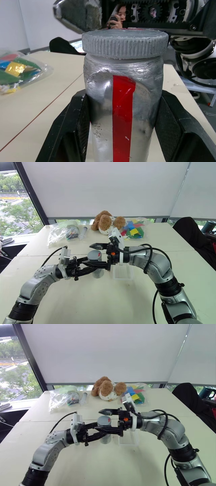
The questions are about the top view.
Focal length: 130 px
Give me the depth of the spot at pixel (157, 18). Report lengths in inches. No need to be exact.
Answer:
5in
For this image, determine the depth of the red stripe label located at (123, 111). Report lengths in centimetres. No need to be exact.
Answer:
7cm
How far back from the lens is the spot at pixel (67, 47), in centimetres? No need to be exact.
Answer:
82cm
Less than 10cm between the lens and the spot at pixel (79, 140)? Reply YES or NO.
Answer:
YES
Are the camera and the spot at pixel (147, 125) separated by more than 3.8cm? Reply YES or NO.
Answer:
YES
